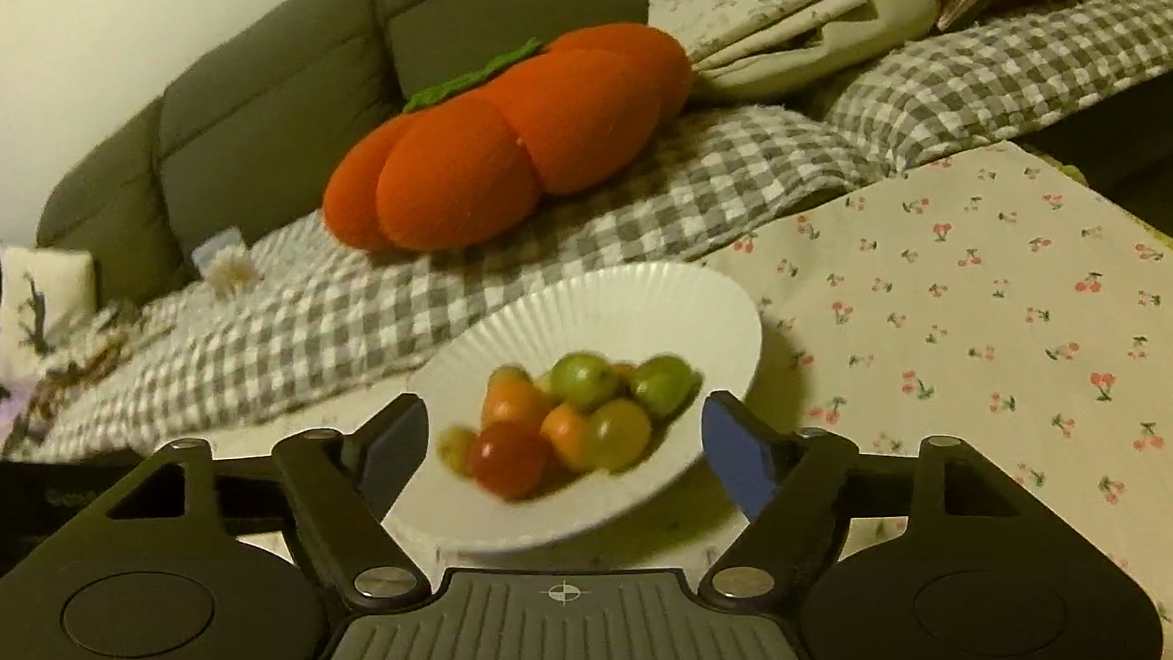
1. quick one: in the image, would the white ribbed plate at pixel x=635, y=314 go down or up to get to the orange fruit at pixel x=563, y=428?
down
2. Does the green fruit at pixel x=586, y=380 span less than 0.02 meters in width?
no
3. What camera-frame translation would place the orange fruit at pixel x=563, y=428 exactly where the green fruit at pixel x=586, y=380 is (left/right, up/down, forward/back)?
0.010 meters to the right; 0.023 meters up; 0.002 meters back
